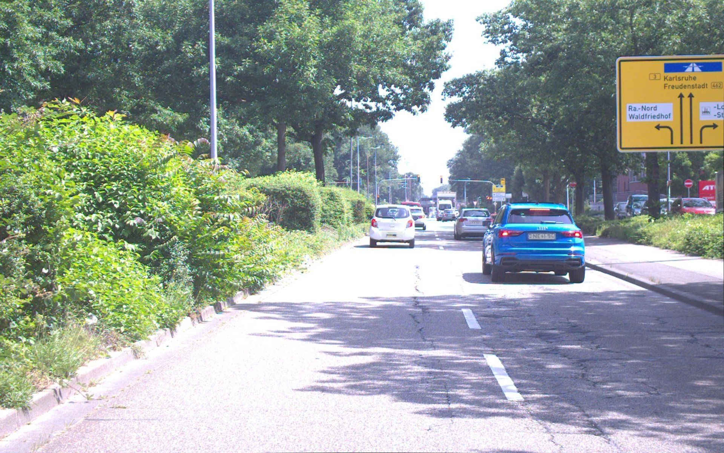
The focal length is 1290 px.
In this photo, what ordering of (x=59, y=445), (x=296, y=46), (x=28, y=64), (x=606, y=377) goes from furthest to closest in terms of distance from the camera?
(x=296, y=46) → (x=28, y=64) → (x=606, y=377) → (x=59, y=445)

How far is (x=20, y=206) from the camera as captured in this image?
10.5m

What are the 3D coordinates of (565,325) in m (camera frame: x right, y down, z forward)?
(2.66, 1.32, 16.66)

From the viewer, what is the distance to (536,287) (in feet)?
79.0

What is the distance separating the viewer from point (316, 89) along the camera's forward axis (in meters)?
47.3

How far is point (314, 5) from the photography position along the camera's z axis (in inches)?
1824

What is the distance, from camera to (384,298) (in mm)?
20952

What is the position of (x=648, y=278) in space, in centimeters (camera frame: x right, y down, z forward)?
(564, 110, 2520)

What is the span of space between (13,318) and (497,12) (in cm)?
5444

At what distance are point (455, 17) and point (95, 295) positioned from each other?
53632 mm

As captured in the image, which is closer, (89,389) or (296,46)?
(89,389)

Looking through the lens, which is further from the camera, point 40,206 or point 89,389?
point 40,206

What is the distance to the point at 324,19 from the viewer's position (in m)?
46.6

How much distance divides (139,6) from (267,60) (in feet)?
18.5

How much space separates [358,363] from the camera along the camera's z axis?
12515mm

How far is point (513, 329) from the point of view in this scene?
16.1 meters

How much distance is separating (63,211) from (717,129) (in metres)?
23.5

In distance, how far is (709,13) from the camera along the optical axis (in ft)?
145

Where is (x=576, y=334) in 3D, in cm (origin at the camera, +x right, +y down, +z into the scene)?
(262, 135, 1561)

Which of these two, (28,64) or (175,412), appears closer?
(175,412)

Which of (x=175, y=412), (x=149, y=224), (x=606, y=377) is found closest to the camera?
(x=175, y=412)

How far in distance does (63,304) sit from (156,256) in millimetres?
4739

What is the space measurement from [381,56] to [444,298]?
3174 cm
